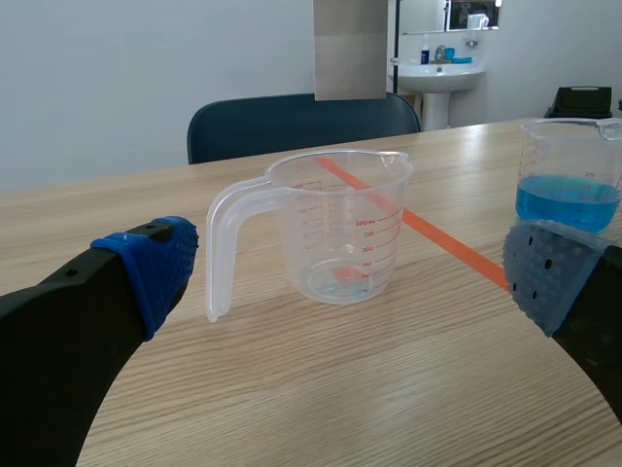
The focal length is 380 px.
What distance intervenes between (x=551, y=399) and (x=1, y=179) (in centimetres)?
103.3

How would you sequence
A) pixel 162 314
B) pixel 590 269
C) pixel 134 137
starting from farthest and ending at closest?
pixel 134 137, pixel 162 314, pixel 590 269

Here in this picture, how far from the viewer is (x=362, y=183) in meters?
0.271

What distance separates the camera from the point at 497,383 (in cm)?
19.4

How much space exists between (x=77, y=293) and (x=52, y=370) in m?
0.013

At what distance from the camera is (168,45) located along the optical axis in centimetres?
99.2

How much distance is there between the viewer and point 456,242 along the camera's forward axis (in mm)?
329

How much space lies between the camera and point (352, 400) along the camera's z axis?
0.189m

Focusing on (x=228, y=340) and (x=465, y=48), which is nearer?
(x=228, y=340)

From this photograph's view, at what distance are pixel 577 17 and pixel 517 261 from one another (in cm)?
274.0

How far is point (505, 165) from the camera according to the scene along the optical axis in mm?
520

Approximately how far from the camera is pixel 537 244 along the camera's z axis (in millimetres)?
89

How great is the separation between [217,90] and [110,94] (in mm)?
295

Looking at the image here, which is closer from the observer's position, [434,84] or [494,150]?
[494,150]

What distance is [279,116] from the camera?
2.309 feet

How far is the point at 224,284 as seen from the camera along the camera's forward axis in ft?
0.764

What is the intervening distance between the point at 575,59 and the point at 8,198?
272.3 cm

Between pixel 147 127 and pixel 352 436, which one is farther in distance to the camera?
pixel 147 127

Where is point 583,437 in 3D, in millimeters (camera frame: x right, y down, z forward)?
(118, 86, 165)

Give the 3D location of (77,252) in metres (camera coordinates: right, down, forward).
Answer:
(-0.218, 0.011, 0.348)

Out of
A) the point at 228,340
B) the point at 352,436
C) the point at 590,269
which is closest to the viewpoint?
the point at 590,269

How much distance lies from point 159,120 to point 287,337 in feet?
3.123

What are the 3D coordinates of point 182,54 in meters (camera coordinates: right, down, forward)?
(-0.356, -0.500, 1.022)
